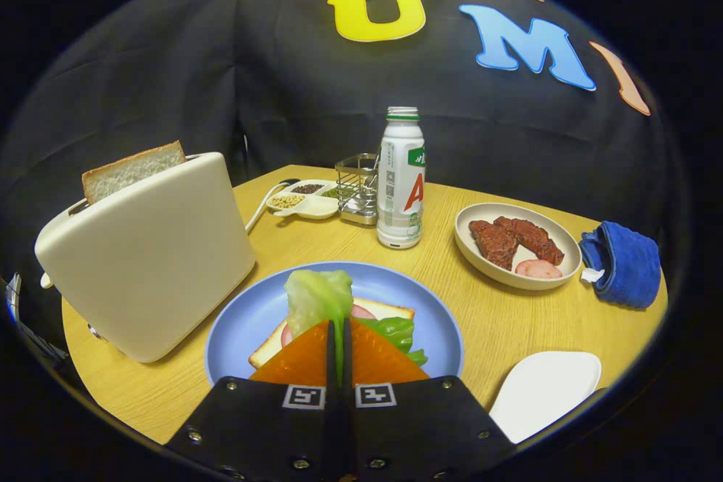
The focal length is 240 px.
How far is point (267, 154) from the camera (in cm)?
83.0
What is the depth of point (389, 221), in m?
0.309
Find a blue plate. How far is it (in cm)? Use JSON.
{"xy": [243, 313], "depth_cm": 20.7}
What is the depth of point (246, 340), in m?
0.188
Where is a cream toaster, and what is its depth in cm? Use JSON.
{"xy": [156, 249], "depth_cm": 15.6}
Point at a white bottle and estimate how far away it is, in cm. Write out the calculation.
Location: (401, 179)
Endpoints: (377, 176), (424, 178)
Span in pixels = sqrt((424 - 377)**2 + (178 - 176)**2) = 47 px
True span ~ 5.7 cm
Distance from the camera = focal length * true span / span in pixels = 240 * 5.7 / 47 = 29.1 cm
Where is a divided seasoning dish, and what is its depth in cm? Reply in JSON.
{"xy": [306, 200], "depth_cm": 44.7}
